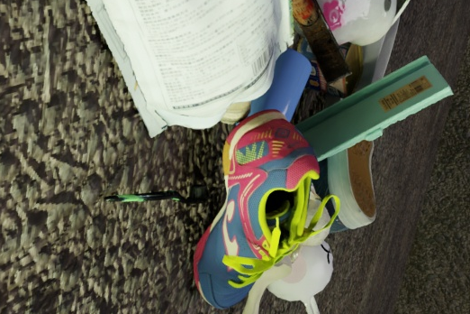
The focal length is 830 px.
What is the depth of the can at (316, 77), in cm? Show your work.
Opposite edges: (294, 48), (363, 48)
Actual size parallel to the image plane ≈ 7.8 cm
Apparent size = 363 - 294 = 69 px
Distance = focal length × actual size / apparent size = 830 × 7.8 / 69 = 93.8 cm
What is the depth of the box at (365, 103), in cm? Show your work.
Opposite edges: (311, 145), (441, 74)
Actual size parallel to the image plane ≈ 16.5 cm
Apparent size = √((441 - 311)² + (145 - 74)²) = 148 px
Distance = focal length × actual size / apparent size = 830 × 16.5 / 148 = 92.5 cm
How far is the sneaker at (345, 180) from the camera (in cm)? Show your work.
Opposite edges: (351, 145), (351, 229)
Actual size parallel to the image plane ≈ 10.4 cm
Apparent size = 229 - 145 = 84 px
Distance = focal length × actual size / apparent size = 830 × 10.4 / 84 = 102.8 cm
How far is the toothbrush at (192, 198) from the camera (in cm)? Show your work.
Opposite edges: (105, 200), (207, 189)
Actual size parallel to the image plane ≈ 8.0 cm
Apparent size = √((207 - 105)² + (200 - 189)²) = 103 px
Distance = focal length × actual size / apparent size = 830 × 8.0 / 103 = 64.5 cm
